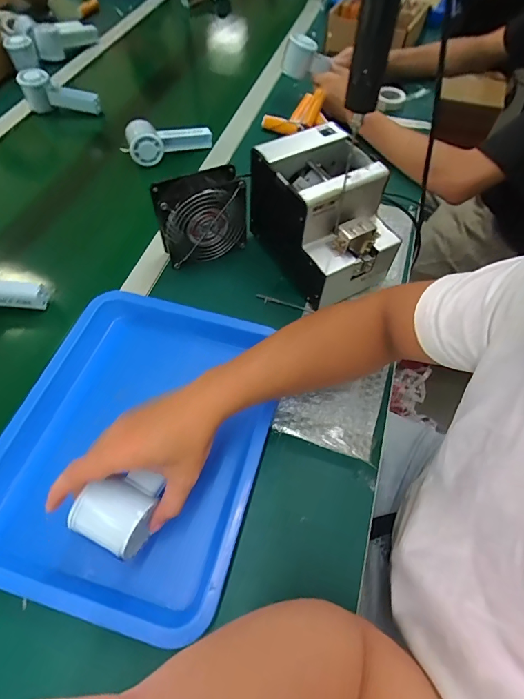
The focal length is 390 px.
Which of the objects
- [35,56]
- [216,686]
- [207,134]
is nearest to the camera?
[216,686]

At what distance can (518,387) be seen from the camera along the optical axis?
267 millimetres

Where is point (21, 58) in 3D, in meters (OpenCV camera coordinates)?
(-0.554, -0.671, 0.904)

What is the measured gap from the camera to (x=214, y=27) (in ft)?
4.154

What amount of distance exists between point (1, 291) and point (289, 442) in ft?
1.369

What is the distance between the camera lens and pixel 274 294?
58.2 centimetres

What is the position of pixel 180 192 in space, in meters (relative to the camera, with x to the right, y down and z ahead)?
(-0.104, -0.200, 0.499)

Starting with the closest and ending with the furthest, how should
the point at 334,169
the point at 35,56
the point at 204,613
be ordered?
the point at 204,613 < the point at 334,169 < the point at 35,56

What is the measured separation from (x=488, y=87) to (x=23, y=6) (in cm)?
138.2

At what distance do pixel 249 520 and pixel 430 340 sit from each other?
0.249 m

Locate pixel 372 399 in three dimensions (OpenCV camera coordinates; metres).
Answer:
(0.132, 0.060, 0.468)

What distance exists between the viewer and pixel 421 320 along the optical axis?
33.9 centimetres

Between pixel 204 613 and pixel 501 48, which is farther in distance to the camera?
pixel 501 48

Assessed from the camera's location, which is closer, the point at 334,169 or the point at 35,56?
the point at 334,169

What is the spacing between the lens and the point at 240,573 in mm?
371

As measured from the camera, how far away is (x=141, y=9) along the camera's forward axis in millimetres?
1315

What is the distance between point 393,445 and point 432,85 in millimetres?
810

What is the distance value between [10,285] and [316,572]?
0.501m

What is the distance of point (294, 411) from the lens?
46.1cm

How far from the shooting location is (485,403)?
11.98 inches

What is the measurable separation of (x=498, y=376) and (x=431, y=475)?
13.8 cm

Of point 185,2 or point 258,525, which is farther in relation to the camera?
point 185,2

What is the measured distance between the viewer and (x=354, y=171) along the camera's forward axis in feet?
1.514
